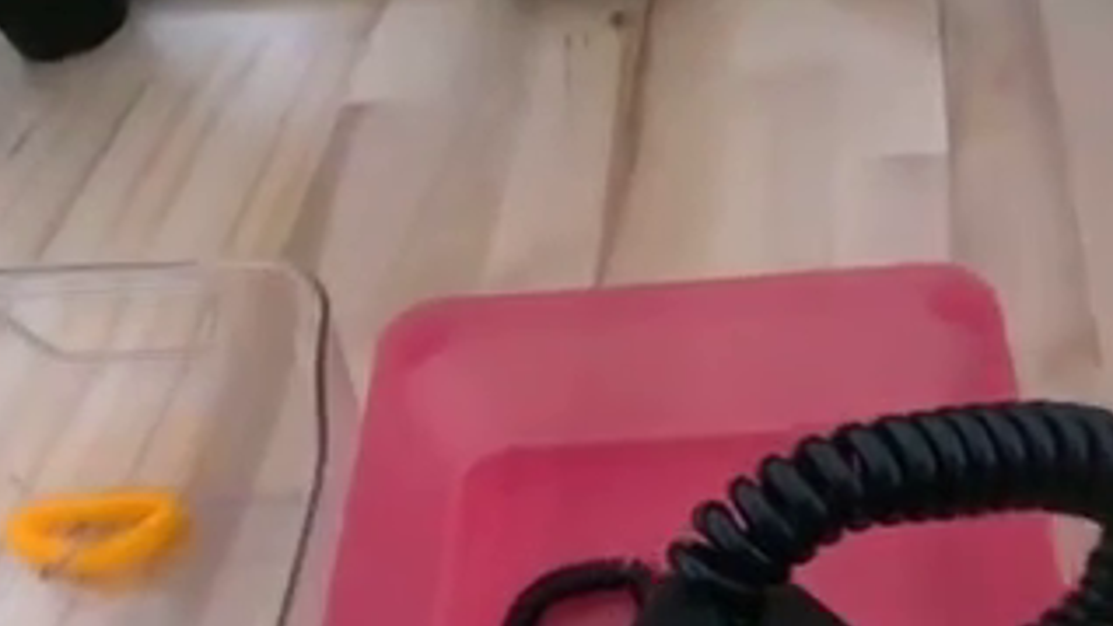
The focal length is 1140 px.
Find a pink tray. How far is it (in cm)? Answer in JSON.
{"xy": [572, 410], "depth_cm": 39.1}
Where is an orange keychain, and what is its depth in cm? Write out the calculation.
Position in the image: (89, 536)
Edges: (5, 536), (183, 536)
Size in the image = 183 - 5 = 178 px
True size ~ 6.3 cm
Depth = focal length * true size / size in the image = 1140 * 6.3 / 178 = 40.3 cm
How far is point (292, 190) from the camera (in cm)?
51.1
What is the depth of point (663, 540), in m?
0.372
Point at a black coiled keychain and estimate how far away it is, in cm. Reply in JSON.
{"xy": [985, 459], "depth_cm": 10.4}
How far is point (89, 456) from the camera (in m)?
0.431
